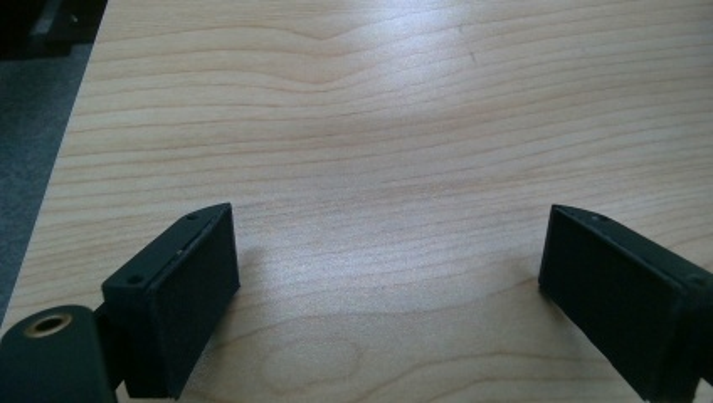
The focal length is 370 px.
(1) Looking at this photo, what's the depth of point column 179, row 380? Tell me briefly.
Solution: It's roughly 0.068 m from the lens.
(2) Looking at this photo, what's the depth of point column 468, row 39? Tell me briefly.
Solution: It's roughly 0.154 m from the lens.
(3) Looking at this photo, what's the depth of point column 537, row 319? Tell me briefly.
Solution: It's roughly 0.102 m from the lens.
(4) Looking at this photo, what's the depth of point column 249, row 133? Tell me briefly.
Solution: It's roughly 0.132 m from the lens.
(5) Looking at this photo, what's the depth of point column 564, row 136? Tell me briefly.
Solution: It's roughly 0.131 m from the lens.
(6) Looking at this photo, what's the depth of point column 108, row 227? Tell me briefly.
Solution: It's roughly 0.115 m from the lens.
